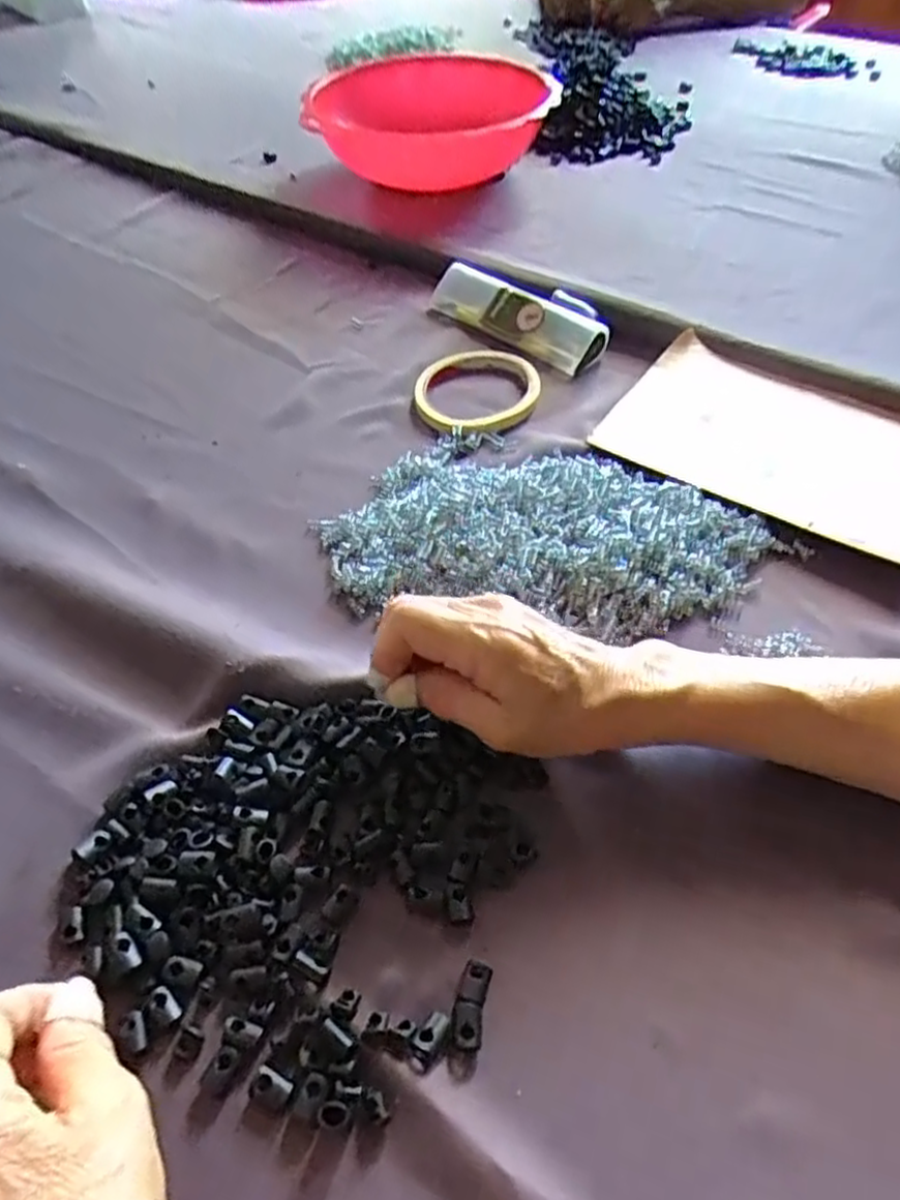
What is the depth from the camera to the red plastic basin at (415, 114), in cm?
75.0
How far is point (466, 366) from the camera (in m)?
0.525
